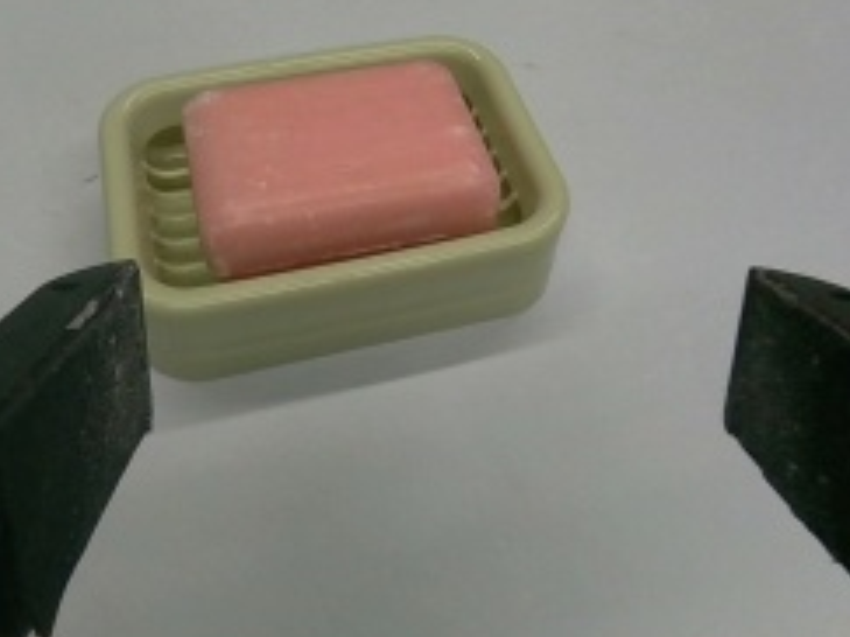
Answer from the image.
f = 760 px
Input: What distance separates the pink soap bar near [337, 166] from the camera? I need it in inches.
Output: 7.5 in
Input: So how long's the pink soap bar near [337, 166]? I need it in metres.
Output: 0.076 m
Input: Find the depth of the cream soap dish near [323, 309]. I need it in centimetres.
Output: 19.4 cm
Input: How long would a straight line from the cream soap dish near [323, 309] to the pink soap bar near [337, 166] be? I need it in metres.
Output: 0.037 m
